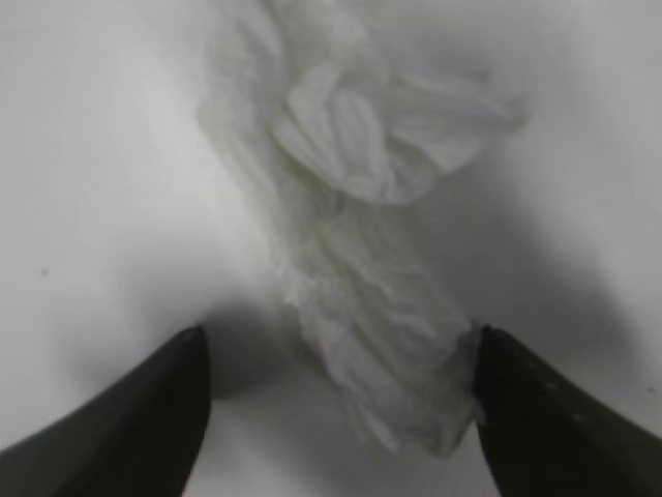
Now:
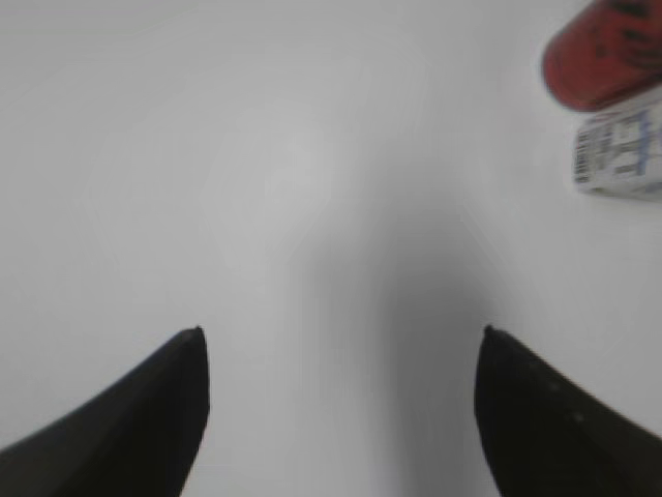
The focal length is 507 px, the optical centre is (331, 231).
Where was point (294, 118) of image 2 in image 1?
out of view
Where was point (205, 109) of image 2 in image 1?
out of view
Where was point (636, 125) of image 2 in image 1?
out of view
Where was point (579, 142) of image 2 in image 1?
out of view
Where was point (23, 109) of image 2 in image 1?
out of view
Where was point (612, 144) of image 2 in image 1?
out of view
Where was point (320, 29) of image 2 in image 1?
out of view
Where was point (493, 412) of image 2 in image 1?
on the gripper
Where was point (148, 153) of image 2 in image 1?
out of view
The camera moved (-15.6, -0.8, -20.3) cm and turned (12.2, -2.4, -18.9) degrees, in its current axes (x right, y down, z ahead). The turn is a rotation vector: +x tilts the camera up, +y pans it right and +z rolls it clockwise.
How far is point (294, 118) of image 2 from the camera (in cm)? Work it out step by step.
Match in image 1: out of view, so can't triangulate
Depth by eye ≈ 32.7 cm
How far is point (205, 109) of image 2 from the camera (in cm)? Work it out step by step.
Match in image 1: out of view, so can't triangulate
Depth by eye ≈ 32.8 cm
